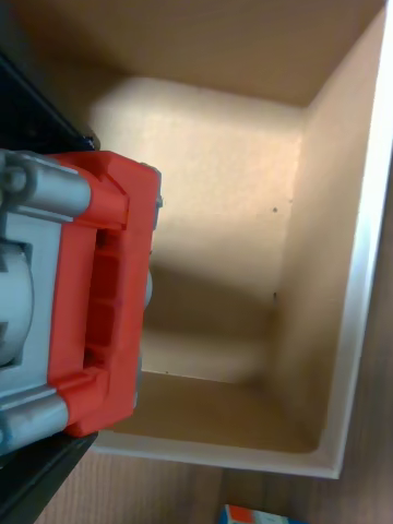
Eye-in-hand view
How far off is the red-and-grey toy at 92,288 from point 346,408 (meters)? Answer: 0.099 m
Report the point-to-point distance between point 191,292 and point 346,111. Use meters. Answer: 0.125 m
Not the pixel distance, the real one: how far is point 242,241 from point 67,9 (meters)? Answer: 0.152 m
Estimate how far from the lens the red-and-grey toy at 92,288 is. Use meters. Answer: 0.083 m
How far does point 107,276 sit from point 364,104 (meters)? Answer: 0.128 m
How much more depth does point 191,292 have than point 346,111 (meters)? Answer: 0.056 m
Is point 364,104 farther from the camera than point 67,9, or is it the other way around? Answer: Point 67,9
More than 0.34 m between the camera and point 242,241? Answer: Nope
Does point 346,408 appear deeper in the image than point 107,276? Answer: Yep
